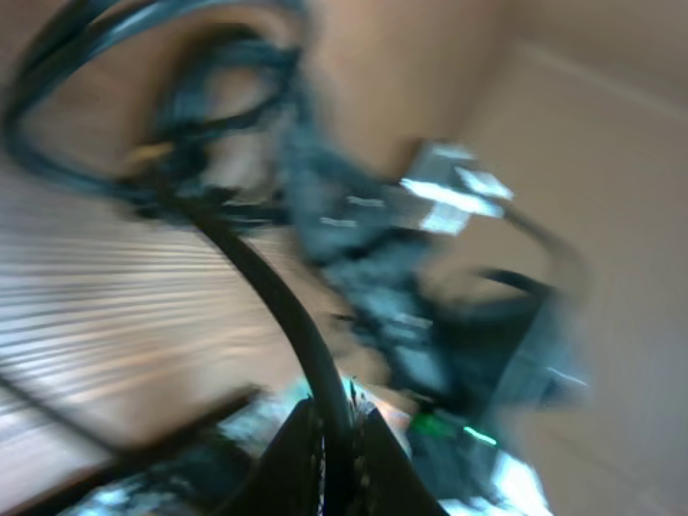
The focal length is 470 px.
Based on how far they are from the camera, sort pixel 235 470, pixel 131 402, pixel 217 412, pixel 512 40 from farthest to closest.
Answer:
pixel 512 40 > pixel 217 412 > pixel 235 470 > pixel 131 402

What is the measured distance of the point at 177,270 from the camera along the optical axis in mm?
331

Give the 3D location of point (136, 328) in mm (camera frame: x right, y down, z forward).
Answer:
(-147, 50, 327)

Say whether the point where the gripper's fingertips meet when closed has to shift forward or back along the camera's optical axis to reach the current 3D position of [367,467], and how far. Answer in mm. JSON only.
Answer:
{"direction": "back", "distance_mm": 27}

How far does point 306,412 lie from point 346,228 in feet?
0.61

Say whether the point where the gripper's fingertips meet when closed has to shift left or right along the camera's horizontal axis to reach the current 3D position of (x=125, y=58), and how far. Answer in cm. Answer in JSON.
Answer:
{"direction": "left", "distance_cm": 9.7}

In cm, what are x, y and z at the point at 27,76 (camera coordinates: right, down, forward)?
(-12.1, -6.9, 17.6)

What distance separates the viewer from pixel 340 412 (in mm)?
83

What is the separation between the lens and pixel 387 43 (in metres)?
0.42

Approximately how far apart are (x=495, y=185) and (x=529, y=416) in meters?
0.46

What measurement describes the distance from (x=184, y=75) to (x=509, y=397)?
0.27m

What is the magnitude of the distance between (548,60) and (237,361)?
31.60 inches

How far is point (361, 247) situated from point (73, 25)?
0.549 ft

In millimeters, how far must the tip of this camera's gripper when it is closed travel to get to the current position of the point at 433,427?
235

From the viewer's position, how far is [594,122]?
86.7 centimetres

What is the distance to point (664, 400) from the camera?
0.84 meters

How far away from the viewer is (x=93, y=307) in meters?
0.28

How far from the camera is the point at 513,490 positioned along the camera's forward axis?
324 millimetres

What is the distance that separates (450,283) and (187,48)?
0.80 metres

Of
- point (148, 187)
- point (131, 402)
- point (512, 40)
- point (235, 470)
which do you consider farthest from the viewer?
point (512, 40)

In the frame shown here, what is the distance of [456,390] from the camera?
30.8 cm

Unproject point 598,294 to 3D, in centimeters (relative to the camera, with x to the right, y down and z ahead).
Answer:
(47.7, 6.9, 86.8)

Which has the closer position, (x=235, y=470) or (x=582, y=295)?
(x=235, y=470)

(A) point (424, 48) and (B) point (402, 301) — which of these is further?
(A) point (424, 48)

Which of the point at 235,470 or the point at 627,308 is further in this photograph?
the point at 627,308

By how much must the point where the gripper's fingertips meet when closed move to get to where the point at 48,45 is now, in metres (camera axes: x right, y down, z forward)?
(-0.112, -0.115, 0.081)

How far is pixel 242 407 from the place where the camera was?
0.59 metres
